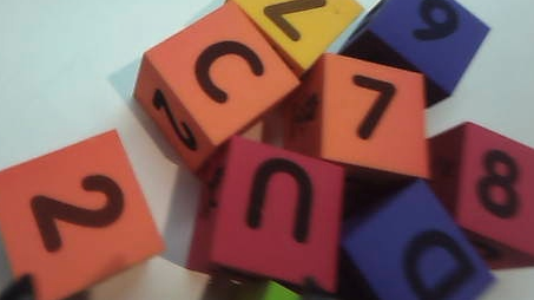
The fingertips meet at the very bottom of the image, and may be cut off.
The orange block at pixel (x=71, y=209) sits 19.3 cm from the camera.
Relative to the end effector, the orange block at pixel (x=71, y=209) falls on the left.
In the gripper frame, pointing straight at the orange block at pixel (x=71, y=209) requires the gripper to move down.
